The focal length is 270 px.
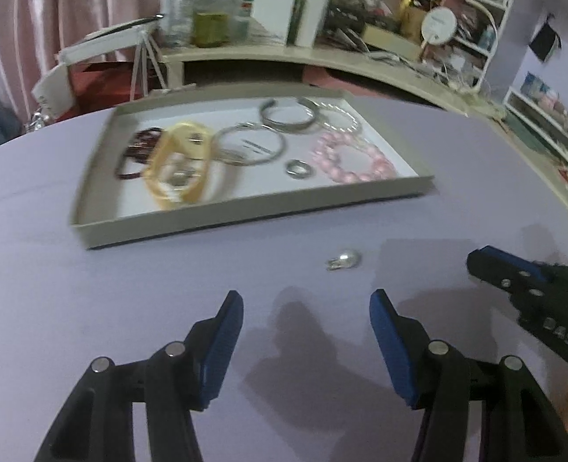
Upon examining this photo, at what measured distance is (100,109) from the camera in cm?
49.8

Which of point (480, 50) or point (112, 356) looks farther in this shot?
point (480, 50)

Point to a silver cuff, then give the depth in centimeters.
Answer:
(286, 116), 30.1 centimeters

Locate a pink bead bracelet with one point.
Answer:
(352, 156)

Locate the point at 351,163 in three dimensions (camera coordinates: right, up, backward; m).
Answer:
(0.066, 0.066, -0.254)

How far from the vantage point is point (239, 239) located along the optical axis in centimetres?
18.4

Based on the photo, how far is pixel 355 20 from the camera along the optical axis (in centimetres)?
74.2

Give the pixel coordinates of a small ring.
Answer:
[299, 168]

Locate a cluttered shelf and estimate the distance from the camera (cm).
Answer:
[308,57], 59.1 cm

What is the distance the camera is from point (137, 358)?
4.84 inches

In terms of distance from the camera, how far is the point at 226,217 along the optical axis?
18.0 cm

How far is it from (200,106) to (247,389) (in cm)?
29.2

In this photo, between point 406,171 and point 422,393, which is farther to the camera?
point 406,171

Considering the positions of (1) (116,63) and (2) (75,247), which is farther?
(1) (116,63)

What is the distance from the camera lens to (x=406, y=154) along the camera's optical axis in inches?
9.83

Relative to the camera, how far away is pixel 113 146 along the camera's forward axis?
8.89 inches

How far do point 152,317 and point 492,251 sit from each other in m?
0.228

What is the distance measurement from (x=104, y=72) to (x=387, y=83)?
80.4 centimetres

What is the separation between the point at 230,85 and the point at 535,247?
2.362 feet

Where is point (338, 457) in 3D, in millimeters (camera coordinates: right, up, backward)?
(25, -116, -100)

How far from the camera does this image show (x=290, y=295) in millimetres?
161

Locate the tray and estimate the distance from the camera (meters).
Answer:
(238, 217), 0.185 meters

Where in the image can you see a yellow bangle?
(181, 165)
